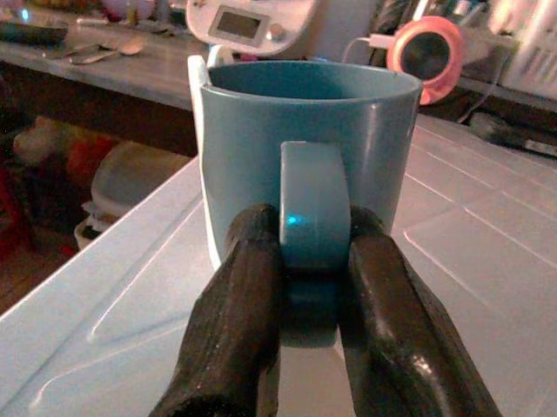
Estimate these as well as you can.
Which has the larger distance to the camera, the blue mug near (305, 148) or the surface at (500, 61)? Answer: the surface at (500, 61)
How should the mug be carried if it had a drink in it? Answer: Upright, gripped firmly, moved slowly
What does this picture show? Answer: Two dark gripper fingers are closed around the handle of a blue-grey mug over a pale surface, with a cluttered counter and some appliances blurred in the background.
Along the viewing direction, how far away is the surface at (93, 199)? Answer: 886 mm
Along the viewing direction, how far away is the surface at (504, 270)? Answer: 244 mm
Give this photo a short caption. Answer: Gripper holding a mug's handle
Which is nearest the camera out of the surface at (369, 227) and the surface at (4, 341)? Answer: the surface at (369, 227)
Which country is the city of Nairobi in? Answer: Nairobi is in Kenya.
